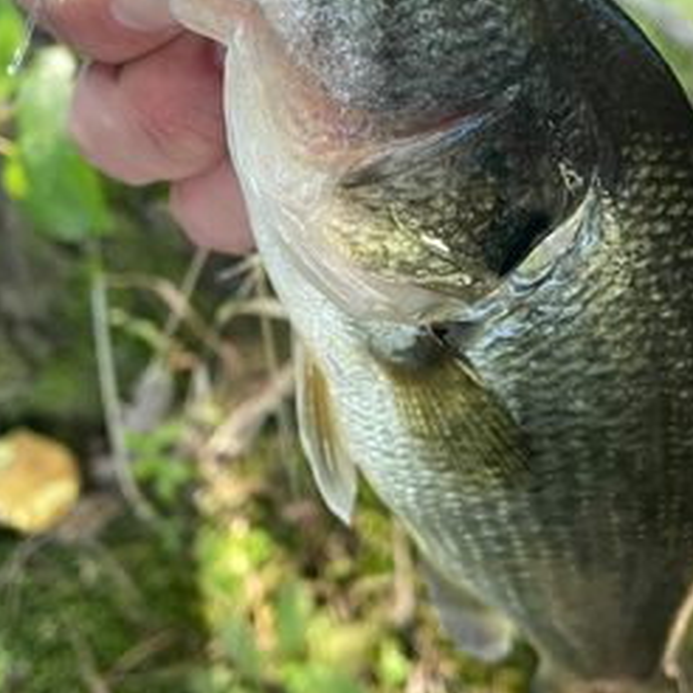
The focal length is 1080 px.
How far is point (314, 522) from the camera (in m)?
0.480
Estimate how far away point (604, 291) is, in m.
0.262
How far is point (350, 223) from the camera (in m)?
0.245
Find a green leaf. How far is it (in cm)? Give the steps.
Pixel: (52, 156)
Edge pixels: (38, 57), (66, 238)
Apparent size = √((66 − 38)² + (238 − 57)²) = 183 px
Real size ≈ 6.0 cm
Distance from the camera = focal length × real size / apparent size = 1080 × 6.0 / 183 = 35.4 cm
